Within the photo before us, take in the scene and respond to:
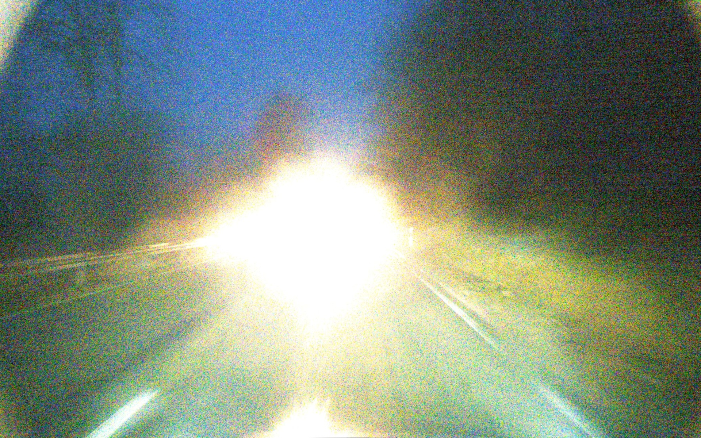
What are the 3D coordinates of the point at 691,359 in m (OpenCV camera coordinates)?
(3.30, 1.35, 5.80)

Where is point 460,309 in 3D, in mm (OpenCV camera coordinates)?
(1758, 1516, 9939)

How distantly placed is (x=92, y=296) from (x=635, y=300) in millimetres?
9700

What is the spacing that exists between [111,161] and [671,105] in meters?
19.6

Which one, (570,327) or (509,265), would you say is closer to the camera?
(570,327)

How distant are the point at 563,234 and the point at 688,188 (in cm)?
569

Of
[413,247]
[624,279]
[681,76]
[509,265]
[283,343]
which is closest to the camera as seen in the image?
[283,343]

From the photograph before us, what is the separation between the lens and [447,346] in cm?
712

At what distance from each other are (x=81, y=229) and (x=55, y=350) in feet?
57.6

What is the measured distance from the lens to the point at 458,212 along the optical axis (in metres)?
39.1

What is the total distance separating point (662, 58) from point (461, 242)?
10.9m

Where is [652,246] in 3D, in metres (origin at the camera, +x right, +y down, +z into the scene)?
(6.38, 0.65, 12.67)

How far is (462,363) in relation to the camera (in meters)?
6.34

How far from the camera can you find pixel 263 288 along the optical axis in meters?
13.0

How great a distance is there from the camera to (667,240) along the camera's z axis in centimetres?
1268

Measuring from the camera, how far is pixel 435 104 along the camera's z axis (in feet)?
104

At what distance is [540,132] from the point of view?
20355 mm

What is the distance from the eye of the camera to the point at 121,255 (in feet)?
75.9

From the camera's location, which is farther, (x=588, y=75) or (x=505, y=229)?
(x=505, y=229)

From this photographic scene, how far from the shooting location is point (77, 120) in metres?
19.7

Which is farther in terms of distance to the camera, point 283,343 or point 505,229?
point 505,229

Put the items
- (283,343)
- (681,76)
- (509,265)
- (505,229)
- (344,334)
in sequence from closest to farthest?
(283,343), (344,334), (681,76), (509,265), (505,229)

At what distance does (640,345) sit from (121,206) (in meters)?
20.8
